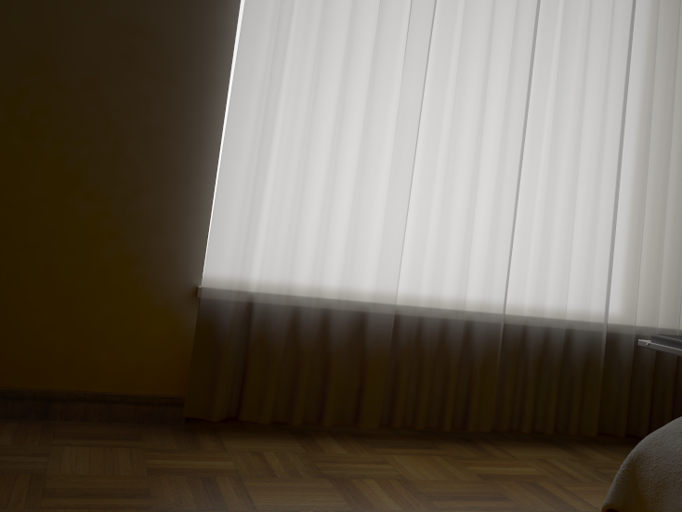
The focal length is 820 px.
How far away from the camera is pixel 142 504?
2184 millimetres

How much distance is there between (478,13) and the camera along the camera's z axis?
3.11 metres

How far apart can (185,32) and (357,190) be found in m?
0.84

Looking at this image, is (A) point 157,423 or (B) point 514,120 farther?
(B) point 514,120

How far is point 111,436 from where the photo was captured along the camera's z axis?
2745 mm

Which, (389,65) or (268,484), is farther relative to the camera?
(389,65)

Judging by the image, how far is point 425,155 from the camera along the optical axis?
308cm

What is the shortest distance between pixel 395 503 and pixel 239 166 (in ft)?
4.01

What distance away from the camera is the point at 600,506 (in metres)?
2.57

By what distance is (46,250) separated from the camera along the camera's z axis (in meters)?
2.81

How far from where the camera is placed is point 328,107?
2968 mm

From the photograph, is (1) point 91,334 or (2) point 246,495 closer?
(2) point 246,495

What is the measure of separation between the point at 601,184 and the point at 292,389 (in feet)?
4.82

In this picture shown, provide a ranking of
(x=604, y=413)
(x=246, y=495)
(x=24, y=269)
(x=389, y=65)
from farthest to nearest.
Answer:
(x=604, y=413) → (x=389, y=65) → (x=24, y=269) → (x=246, y=495)

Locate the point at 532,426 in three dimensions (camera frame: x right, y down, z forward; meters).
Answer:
(0.75, 0.66, 3.27)

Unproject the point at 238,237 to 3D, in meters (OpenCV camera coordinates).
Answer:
(-0.35, -0.07, 2.88)

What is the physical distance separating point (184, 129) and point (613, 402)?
202cm

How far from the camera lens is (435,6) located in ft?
9.93

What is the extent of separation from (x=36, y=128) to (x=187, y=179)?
522mm

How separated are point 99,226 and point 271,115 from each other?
0.70m

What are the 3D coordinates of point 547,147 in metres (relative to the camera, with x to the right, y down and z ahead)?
(0.83, -0.43, 3.23)

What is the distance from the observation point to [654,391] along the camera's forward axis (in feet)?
11.3

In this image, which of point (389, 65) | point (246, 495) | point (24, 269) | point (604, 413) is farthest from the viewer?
point (604, 413)
